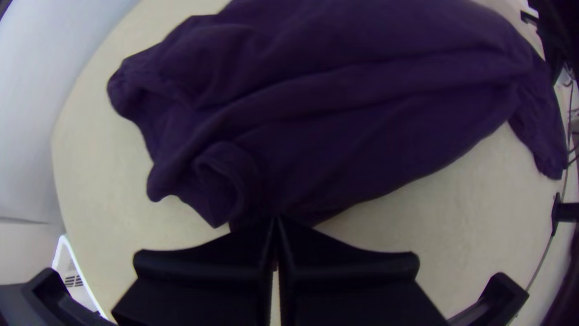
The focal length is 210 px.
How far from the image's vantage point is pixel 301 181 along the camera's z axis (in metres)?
0.135

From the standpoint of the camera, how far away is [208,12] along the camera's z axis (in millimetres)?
182

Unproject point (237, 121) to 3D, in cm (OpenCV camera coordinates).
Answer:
(-2.5, -3.0, 13.3)

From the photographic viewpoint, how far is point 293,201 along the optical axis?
0.447ft

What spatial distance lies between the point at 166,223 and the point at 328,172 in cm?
13.9

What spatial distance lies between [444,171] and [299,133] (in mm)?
116

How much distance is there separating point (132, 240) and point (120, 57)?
0.830 ft

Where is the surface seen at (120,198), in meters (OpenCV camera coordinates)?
(-0.163, 0.034, 0.175)

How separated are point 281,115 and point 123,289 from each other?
10.14 inches

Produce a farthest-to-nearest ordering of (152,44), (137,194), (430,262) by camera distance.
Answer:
(152,44) > (137,194) > (430,262)

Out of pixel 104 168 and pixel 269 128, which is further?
pixel 104 168

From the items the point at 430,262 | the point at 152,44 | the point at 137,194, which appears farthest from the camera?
the point at 152,44

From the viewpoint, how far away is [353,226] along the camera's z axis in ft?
0.426

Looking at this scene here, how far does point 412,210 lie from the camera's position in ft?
0.398

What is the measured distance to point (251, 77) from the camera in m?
0.126

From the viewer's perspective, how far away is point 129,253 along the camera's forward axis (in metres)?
0.166

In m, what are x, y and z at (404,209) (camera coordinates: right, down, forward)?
(0.091, 0.029, 0.123)

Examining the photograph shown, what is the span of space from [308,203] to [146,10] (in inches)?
14.65

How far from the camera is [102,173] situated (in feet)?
0.615

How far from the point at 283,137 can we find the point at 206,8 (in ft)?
0.640

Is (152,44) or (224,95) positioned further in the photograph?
(152,44)

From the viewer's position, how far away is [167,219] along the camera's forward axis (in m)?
0.159

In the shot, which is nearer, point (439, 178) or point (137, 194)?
point (439, 178)
